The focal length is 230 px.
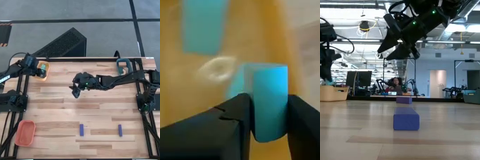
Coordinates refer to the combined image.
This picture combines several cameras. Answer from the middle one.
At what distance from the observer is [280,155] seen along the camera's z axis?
18.4cm

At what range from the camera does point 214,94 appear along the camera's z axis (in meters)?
0.183

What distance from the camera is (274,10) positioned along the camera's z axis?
0.557 feet

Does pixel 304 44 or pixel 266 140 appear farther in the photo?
pixel 304 44

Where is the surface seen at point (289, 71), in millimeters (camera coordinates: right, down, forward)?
(36, -6, 168)

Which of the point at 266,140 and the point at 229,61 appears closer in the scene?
the point at 266,140

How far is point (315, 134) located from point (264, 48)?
0.129 metres

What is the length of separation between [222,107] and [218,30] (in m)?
0.092

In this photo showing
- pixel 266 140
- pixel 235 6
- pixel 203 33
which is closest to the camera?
pixel 266 140

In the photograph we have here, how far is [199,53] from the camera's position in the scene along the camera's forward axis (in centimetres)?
18.2

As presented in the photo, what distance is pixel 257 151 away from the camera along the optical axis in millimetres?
182

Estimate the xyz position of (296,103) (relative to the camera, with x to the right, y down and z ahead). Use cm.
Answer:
(2.3, 1.0, 9.4)

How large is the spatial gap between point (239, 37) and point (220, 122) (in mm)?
123

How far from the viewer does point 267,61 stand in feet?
0.625

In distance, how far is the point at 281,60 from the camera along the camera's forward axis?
6.96 inches

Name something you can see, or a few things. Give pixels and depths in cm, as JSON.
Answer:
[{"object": "cyan block", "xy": [268, 99], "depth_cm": 9.3}]

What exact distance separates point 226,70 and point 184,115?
4.8 centimetres

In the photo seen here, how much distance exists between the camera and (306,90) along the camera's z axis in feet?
0.639
